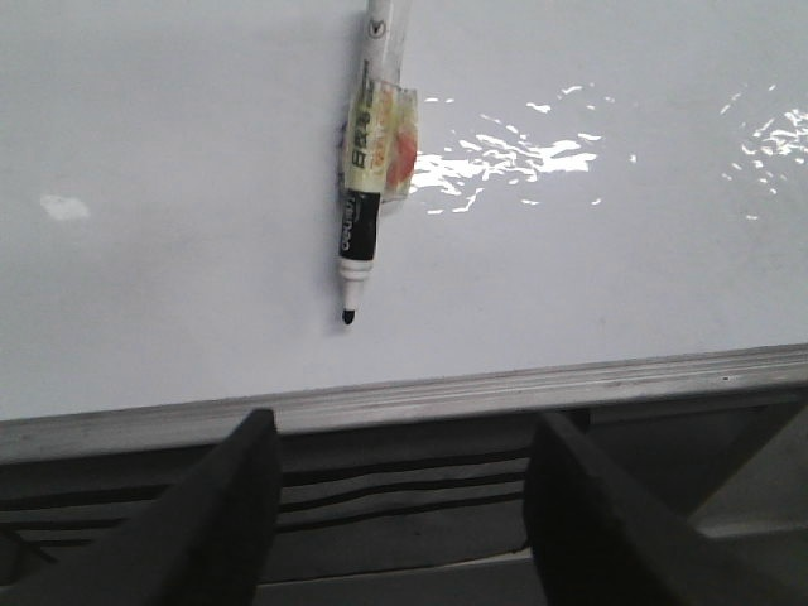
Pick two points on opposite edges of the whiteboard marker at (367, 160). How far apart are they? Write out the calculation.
Actual size ≈ 1.6 cm
Edges: (345, 156), (389, 164)
Size in the image = √((389 − 345)² + (164 − 156)²) = 45 px
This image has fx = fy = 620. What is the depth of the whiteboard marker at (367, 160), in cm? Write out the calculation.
Distance = focal length × actual size / size in the image = 620 × 1.6 / 45 = 22.0 cm
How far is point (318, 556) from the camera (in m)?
0.555
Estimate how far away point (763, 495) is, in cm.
59.2
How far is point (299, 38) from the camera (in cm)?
24.0
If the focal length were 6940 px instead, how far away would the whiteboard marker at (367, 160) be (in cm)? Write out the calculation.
Distance = focal length × actual size / size in the image = 6940 × 1.6 / 45 = 246.8 cm
